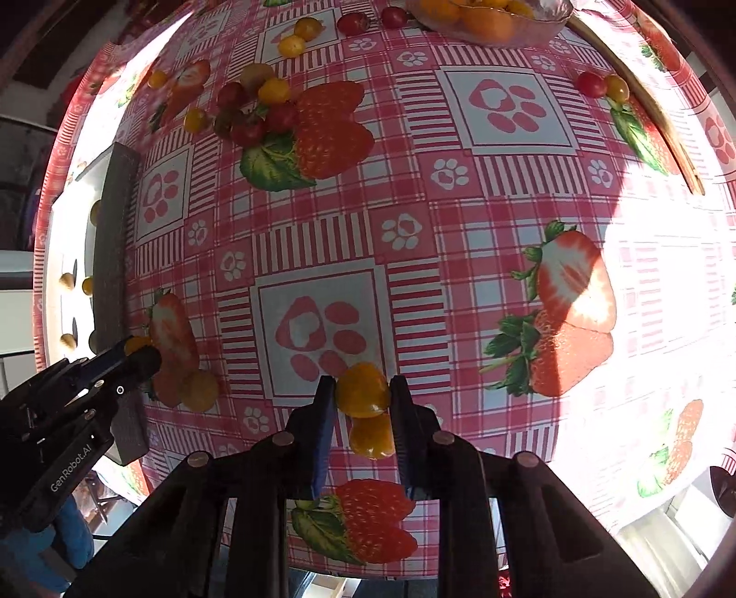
In three-dimensional space, how far apart are the point at 537,140 and the point at 546,109? Tell me briefly.
Estimated: 31 millimetres.

What's the camera depth reading for the point at 476,83? Tell me briefly.
Roughly 118 millimetres from the viewpoint.

Compute the depth of the point at 537,140 in camera coordinates. Tell me briefly.
Maybe 113 millimetres.

